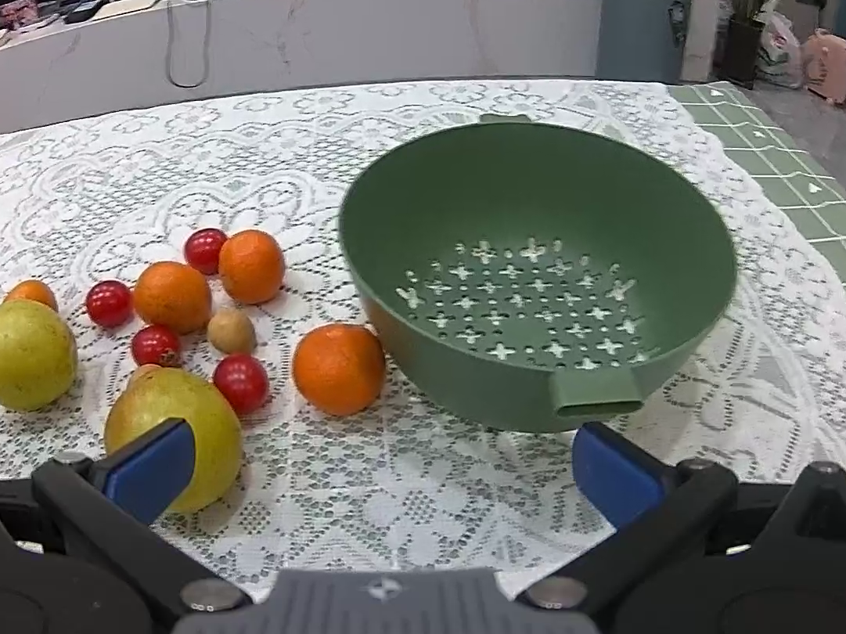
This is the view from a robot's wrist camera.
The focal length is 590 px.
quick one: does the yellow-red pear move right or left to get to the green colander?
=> right
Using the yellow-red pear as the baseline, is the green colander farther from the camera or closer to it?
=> farther
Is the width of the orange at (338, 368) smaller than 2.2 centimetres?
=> nope
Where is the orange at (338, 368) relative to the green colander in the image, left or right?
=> left
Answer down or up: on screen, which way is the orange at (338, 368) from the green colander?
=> down
